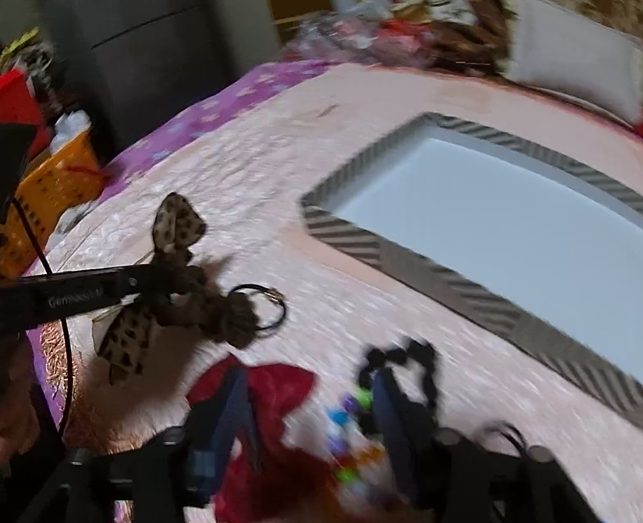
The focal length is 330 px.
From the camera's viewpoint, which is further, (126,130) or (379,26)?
(126,130)

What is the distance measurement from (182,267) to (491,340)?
218 mm

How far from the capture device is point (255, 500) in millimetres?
138

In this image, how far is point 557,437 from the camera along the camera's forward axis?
0.13 meters

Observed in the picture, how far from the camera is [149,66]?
39.14 inches

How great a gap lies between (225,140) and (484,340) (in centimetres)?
46.0

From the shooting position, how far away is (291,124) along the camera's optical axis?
470 millimetres

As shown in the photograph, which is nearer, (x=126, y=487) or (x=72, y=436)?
(x=126, y=487)

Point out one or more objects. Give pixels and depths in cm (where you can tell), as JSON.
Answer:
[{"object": "striped box", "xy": [347, 236], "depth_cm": 23.4}, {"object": "red bow", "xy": [278, 389], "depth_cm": 17.8}, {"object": "black ruffled tie", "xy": [405, 357]}]

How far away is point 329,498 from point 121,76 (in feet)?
4.50

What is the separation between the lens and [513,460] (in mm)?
63

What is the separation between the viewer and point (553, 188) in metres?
0.27

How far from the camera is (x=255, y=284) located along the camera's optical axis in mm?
250

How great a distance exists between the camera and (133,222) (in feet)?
1.18

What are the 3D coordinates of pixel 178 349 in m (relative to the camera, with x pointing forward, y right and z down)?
(0.218, -0.106, 0.064)

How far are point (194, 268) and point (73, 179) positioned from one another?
1.315 ft

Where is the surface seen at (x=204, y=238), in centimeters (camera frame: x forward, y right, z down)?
(30.5, -11.4, -2.4)

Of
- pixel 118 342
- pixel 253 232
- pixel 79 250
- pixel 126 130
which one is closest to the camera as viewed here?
pixel 118 342
